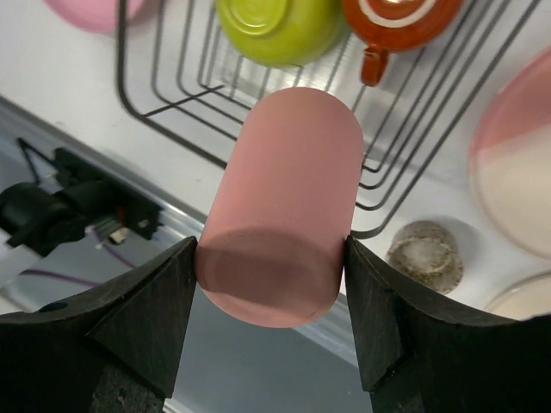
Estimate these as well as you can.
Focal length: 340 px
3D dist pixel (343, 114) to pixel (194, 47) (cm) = 24.9
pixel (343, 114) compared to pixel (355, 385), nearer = pixel (343, 114)
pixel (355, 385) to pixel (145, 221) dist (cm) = 39.7
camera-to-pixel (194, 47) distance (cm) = 36.7
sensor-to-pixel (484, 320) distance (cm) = 6.3
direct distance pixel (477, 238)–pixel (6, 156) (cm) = 73.5
